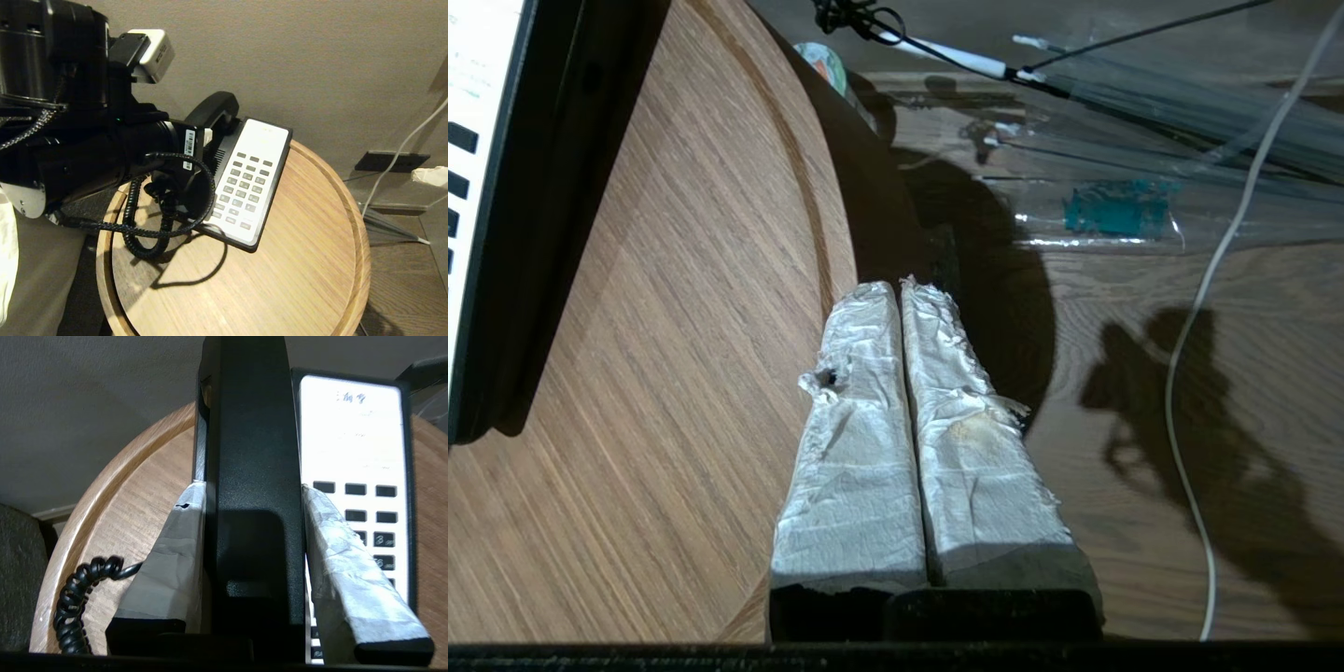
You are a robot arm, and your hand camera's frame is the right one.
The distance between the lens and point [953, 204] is 81.7 centimeters.
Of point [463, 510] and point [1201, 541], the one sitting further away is point [1201, 541].
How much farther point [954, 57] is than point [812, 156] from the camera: 35.1 centimeters.
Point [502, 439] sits 26.7 centimeters from the camera.
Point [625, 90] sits 23.0 centimeters from the camera.
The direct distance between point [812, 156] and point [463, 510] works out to 24.6 centimeters.
